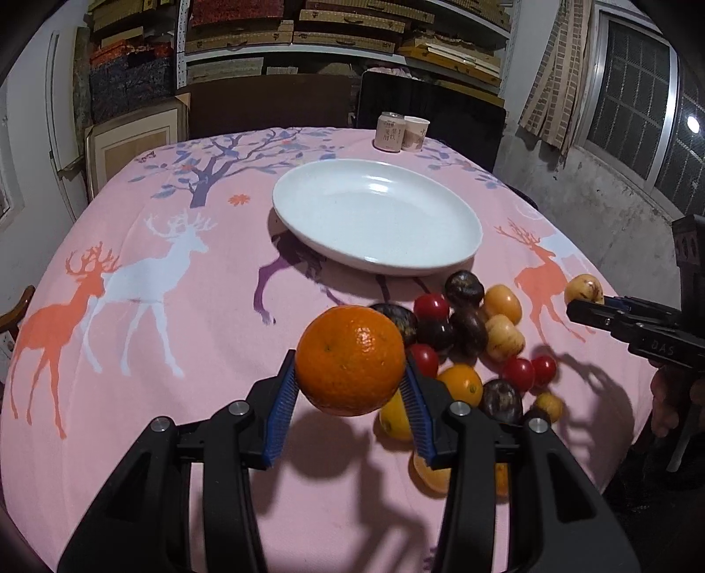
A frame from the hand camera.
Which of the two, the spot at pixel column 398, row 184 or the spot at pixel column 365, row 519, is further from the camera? spot at pixel column 398, row 184
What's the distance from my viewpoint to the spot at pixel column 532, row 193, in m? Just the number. 1.363
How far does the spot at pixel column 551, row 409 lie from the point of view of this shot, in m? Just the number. 0.154
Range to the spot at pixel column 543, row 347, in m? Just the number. 0.222
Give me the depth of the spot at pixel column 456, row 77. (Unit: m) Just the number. 1.162
